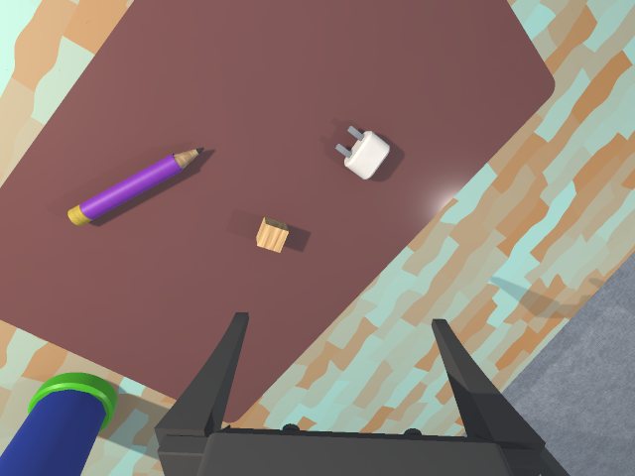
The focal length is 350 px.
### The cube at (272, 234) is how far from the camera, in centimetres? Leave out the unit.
37.8

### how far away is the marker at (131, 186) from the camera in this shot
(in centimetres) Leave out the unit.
33.9

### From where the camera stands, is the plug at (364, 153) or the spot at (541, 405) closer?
plug at (364, 153)

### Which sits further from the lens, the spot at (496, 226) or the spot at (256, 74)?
spot at (496, 226)

